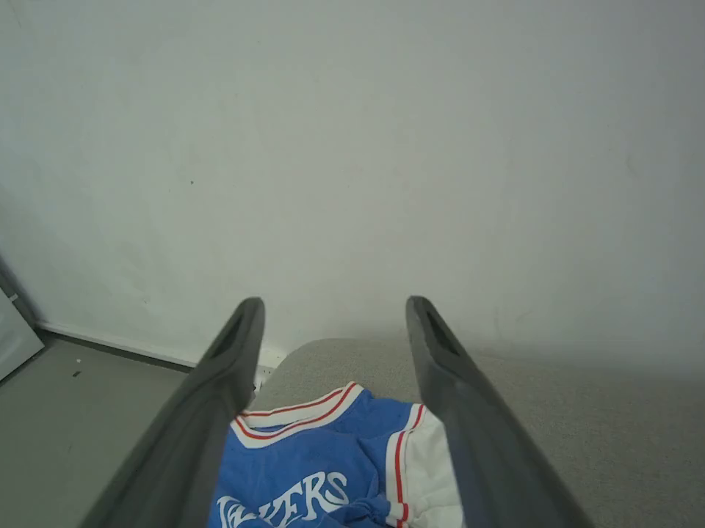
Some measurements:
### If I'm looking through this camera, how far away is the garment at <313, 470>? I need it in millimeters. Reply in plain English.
The garment at <313, 470> is at a depth of 339mm.

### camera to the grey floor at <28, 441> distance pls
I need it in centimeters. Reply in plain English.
From where the picture was taken, the grey floor at <28, 441> is about 93.0cm away.

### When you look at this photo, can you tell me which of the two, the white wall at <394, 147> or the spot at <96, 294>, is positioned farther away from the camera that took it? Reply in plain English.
Comparing the spot at <96, 294> and the white wall at <394, 147>, the more distant object is the spot at <96, 294>.

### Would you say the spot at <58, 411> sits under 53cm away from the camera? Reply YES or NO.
NO.

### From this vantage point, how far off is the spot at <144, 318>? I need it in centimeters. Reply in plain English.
In camera coordinates, the spot at <144, 318> has a depth of 99.8cm.

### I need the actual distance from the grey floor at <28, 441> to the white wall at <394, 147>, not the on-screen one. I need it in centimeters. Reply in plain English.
The real-world distance between the grey floor at <28, 441> and the white wall at <394, 147> is approximately 119.7cm.

